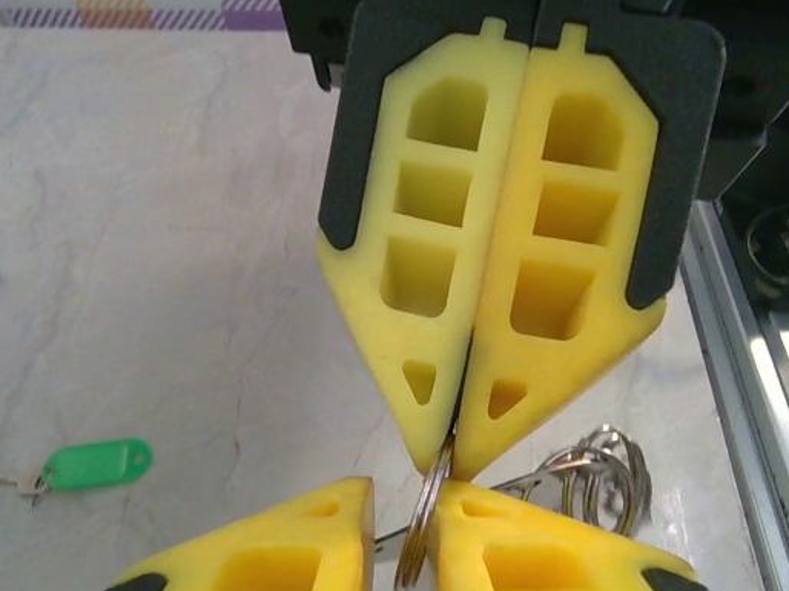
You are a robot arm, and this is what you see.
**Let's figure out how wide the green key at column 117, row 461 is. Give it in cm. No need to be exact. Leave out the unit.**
2

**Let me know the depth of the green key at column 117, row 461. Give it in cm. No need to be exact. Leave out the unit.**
29

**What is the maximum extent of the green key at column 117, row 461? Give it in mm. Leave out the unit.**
51

